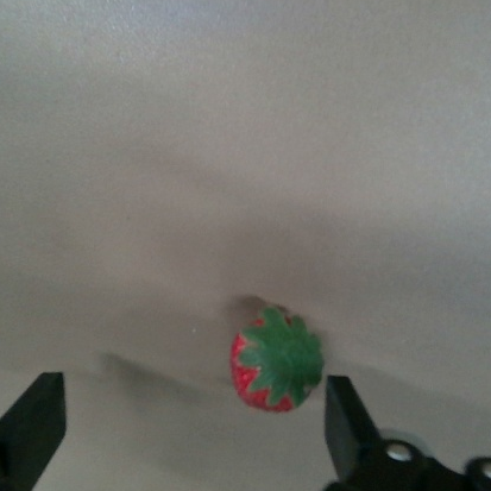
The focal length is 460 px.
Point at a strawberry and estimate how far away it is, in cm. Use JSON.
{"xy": [276, 354], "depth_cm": 14.1}
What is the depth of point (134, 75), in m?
0.15
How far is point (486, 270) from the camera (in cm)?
15.7
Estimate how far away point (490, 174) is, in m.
0.15
